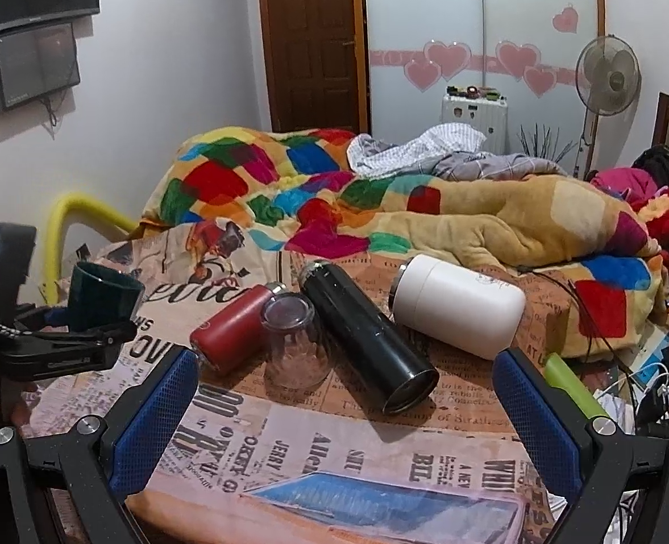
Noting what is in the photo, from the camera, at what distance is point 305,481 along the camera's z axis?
0.28 m

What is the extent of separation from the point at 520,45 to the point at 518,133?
56.1 cm

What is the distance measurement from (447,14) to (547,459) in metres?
2.22

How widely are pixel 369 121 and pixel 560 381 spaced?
199.5cm

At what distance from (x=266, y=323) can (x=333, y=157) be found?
2.868ft

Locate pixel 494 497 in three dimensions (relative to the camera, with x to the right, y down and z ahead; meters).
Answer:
(0.137, 0.199, 0.237)

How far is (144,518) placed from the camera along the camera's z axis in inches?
9.55

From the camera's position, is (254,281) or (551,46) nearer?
(254,281)

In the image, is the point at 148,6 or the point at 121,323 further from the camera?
the point at 148,6

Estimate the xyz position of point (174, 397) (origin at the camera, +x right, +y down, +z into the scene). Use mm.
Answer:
(-50, 40, 97)

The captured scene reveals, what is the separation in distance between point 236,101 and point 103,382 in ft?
8.35

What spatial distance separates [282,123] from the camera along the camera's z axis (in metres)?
2.84

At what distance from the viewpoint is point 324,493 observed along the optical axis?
265mm

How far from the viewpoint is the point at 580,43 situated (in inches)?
54.20

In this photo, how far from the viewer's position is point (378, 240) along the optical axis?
729 mm

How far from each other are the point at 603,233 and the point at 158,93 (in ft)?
6.70

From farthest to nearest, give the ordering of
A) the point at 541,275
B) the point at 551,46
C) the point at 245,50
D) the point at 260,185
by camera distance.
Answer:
the point at 245,50 → the point at 551,46 → the point at 260,185 → the point at 541,275

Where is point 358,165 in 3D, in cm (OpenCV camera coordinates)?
(7.5, -33.6, 107.1)

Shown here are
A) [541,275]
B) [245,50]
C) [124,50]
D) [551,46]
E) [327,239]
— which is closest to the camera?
[541,275]

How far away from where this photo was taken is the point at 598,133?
1.62 meters

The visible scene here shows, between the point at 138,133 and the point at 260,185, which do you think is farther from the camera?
the point at 138,133

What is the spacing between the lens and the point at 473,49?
1.64 meters

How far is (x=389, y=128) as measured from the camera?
6.810 feet
